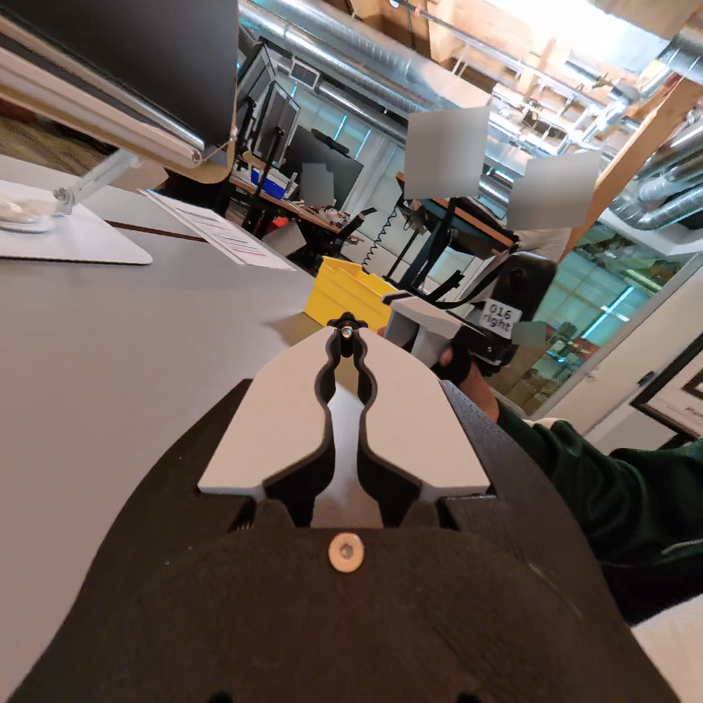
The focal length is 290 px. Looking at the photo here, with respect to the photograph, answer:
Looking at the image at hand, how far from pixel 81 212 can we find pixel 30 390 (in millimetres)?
324

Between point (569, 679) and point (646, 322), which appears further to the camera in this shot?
point (646, 322)

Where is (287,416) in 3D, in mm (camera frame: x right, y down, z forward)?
(-18, 18, 81)

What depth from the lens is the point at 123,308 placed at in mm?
271

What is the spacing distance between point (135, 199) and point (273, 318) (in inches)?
15.02

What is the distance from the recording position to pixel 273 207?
275.3 cm

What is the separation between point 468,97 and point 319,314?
489.4 cm

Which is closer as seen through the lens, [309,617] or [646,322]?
[309,617]

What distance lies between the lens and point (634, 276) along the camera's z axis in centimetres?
444.8

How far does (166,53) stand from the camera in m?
0.263

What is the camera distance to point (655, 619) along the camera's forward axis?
0.794ft

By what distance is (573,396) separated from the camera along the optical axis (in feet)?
10.962

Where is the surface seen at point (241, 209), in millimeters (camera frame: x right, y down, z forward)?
(-1840, -2381, 4949)

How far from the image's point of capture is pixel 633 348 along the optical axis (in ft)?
9.967

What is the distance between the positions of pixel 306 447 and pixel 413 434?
0.090 ft

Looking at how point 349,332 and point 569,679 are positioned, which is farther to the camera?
point 349,332

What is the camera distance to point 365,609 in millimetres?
44

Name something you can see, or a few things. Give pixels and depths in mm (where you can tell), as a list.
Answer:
- grey table (114, 361): 216 mm
- paper sheet (228, 235)
- black star knob (347, 327)
- yellow bin (342, 293): 482 mm
